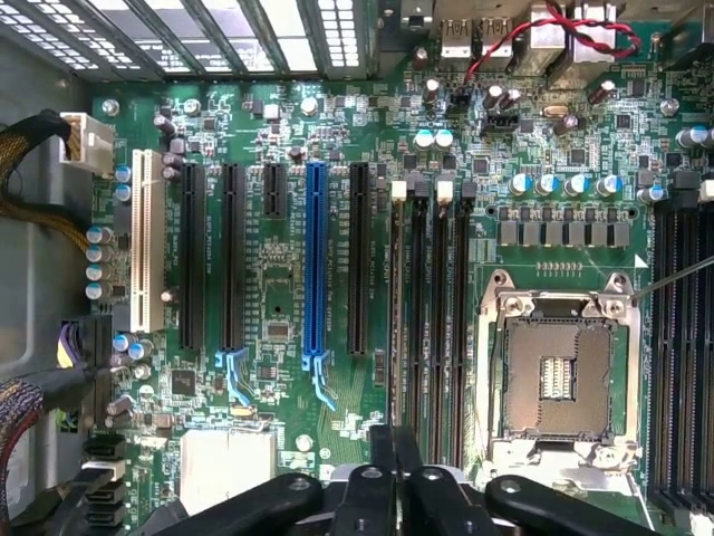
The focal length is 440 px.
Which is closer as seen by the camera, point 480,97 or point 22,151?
point 22,151

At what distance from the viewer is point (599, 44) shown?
0.17 meters

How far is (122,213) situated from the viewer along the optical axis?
215 mm

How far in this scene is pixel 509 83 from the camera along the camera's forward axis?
8.26 inches

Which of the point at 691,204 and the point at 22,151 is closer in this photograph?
the point at 22,151

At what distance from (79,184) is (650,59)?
0.929ft

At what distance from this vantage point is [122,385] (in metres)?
0.22

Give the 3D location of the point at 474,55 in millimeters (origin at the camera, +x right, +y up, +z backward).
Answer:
(56, 102, -205)

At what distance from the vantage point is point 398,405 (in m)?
0.21

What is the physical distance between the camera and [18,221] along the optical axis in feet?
0.61

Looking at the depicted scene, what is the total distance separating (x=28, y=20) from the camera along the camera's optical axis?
0.17 metres

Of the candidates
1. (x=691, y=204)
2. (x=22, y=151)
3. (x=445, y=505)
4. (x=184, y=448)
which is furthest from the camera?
(x=184, y=448)

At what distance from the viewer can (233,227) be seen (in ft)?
0.69

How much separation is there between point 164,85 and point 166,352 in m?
0.13

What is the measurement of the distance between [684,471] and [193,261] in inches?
10.02

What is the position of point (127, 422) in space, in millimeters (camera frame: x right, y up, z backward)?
(-116, -76, -221)

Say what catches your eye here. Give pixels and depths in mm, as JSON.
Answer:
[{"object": "ram", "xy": [397, 324], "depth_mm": 213}]

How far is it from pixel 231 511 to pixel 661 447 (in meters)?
0.21
